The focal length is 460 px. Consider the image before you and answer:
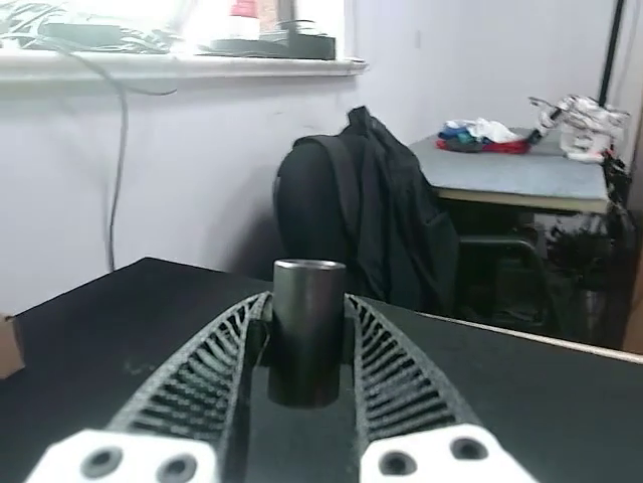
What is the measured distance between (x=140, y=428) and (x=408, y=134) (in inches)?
59.91

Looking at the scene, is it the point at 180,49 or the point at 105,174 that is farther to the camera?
the point at 180,49

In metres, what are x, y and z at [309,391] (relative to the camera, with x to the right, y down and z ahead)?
(-0.002, 0.043, 0.124)

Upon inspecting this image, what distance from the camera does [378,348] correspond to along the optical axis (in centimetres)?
10.9

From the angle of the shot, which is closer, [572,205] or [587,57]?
[572,205]

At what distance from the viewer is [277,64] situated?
81.7cm

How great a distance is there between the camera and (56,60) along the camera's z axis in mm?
477

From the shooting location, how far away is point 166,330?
0.449 metres

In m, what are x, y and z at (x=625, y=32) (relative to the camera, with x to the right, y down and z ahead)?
(1.096, -0.713, 1.608)

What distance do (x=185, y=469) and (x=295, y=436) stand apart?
258 mm

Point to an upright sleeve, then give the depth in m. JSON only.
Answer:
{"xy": [306, 341], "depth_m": 0.123}

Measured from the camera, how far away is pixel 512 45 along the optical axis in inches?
70.49

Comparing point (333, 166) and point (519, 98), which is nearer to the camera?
point (333, 166)

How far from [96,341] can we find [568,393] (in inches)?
16.04

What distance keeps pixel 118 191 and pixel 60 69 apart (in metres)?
0.156

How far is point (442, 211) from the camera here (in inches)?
36.25

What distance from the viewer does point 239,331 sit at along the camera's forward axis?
0.381 ft

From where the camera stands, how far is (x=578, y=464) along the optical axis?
276 millimetres
